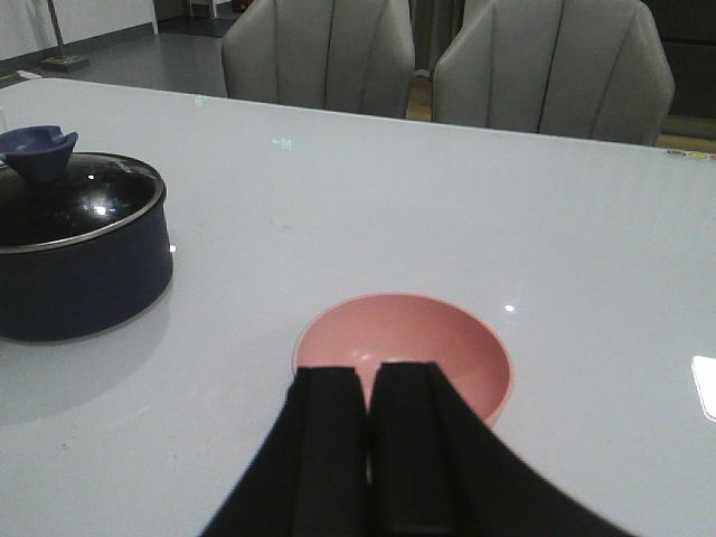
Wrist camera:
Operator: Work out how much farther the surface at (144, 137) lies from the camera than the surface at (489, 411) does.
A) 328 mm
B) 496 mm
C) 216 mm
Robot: B)
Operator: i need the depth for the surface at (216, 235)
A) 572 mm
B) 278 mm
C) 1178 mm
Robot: A)
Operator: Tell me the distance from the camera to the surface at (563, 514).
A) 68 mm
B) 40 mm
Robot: A)
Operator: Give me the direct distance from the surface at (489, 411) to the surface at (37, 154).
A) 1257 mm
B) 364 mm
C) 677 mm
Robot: B)
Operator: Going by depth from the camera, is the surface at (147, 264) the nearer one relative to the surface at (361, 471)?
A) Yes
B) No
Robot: B)
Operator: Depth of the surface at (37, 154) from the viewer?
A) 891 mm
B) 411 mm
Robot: B)
